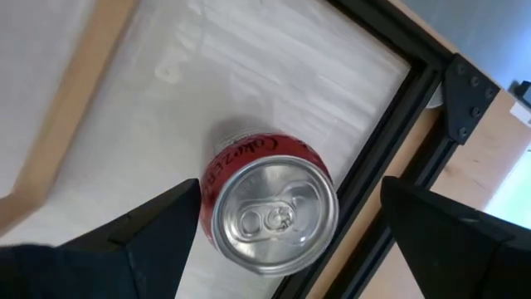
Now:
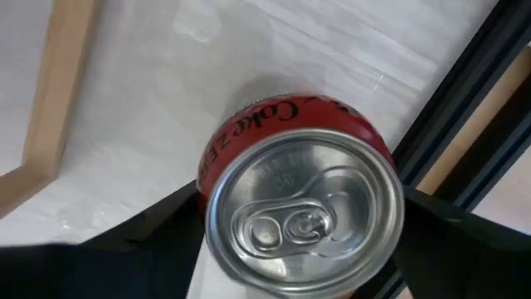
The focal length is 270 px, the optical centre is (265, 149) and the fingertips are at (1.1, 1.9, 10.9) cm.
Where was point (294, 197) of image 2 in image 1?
[270, 199]
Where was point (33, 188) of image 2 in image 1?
[18, 218]
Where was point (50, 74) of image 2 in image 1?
[57, 113]
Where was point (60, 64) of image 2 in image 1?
[69, 105]
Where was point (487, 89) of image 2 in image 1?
[405, 134]
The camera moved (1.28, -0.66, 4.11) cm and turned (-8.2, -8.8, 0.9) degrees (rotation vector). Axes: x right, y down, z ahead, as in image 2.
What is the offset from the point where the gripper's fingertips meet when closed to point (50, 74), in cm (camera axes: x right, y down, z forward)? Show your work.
Same point in image 1: (57, 113)
Lens distortion: small
Corrected for the turn = (57, 113) rotated by (8.2, 8.8, -0.9) degrees = (111, 81)
Parallax in x = 111 − 50 = 61 px
Pixels from centre = 111 − 265 = -154 px
Depth = (focal length × move right − pixels from centre × move ahead) ÷ parallax = (270 × 1.28 − (-154) × 4.11) ÷ 61 = (345.6 − (-632.94)) ÷ 61 = 978.54 ÷ 61 = 16.0 cm
Right of the camera ≈ -12.9 cm
Down from the camera ≈ -4.5 cm
From the fingertips = (right, down, depth) − fingertips = (-12.9, -4.5, 16.0) − (1.1, 1.9, 10.9) = (-14.0, -6.4, 5.1) cm
Between the fingers? no
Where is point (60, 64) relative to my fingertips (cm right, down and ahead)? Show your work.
Same point in image 1: (69, 105)
Lens distortion: small
Corrected for the turn = (69, 105) rotated by (8.2, 8.8, -0.9) degrees = (121, 73)
Parallax in x = 121 − 60 = 61 px
Pixels from centre = 121 − 265 = -144 px
Depth = (focal length × move right − pixels from centre × move ahead) ÷ parallax = (270 × 1.28 − (-144) × 4.11) ÷ 61 = (345.6 − (-591.84)) ÷ 61 = 937.44 ÷ 61 = 15.4 cm
Right of the camera = (x − centre x) × depth ÷ focal length = (60 − 265) × 15.4 ÷ 270 = -11.7 cm
Down from the camera = (y − centre y) × depth ÷ focal length = (64 − 149) × 15.4 ÷ 270 = -4.8 cm
From the fingertips = (right, down, depth) − fingertips = (-11.7, -4.8, 15.4) − (1.1, 1.9, 10.9) = (-12.8, -6.7, 4.5) cm
Between the fingers? no
